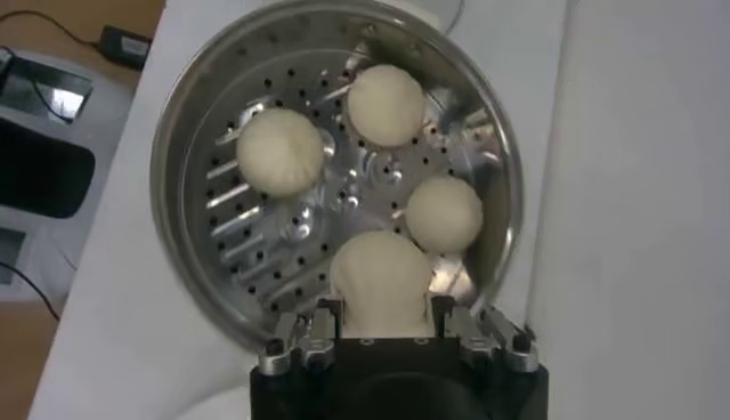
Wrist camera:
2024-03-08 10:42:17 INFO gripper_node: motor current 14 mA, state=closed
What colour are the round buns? Creamy white
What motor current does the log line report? 14 mA
Quick one: depth of the point at (330, 87), in inches? Roughly is fine. 14 inches.
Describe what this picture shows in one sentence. A black gripper holds a pale bun over a round metal steamer pan with three more buns in it, set on a white surface.
Depth estimate for the steamer seen at (171, 148), please. Measure in inches. Roughly is fine. 11 inches.
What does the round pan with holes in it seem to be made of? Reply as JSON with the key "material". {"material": "metal"}
